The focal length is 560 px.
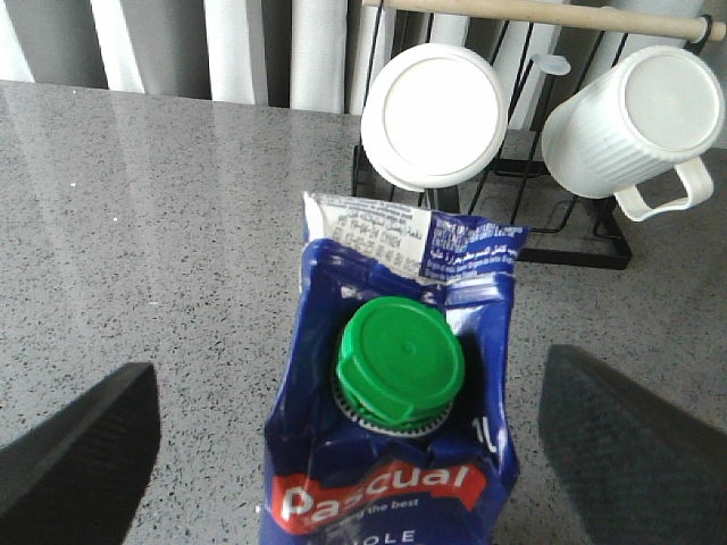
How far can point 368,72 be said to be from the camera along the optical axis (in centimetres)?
54.1

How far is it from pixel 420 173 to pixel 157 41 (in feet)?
1.204

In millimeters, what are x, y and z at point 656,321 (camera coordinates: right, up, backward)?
(217, -55, -418)

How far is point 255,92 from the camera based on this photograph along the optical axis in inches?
23.20

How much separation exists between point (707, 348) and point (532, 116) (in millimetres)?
302

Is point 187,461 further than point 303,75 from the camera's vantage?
No

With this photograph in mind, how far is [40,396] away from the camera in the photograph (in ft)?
1.071

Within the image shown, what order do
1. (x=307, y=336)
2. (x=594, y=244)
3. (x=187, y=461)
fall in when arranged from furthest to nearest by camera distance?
(x=594, y=244)
(x=187, y=461)
(x=307, y=336)

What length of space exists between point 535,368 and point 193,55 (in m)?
0.466

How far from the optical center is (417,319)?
0.456 ft

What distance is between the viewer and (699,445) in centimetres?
7.1

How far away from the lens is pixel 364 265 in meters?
0.148

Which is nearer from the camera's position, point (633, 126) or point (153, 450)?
point (153, 450)

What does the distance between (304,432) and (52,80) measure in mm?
601

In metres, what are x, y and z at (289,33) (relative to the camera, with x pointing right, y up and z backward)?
(-0.077, 0.222, -0.580)

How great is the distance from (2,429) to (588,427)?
33.1cm

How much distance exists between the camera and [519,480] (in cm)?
31.7

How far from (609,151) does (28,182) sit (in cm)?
44.9

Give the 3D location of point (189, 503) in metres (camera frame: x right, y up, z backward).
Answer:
(-0.090, -0.132, -0.290)

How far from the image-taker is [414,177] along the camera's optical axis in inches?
13.51

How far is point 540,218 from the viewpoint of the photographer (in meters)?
0.493

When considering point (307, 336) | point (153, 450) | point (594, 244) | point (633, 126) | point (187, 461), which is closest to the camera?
point (153, 450)

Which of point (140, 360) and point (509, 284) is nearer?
point (509, 284)
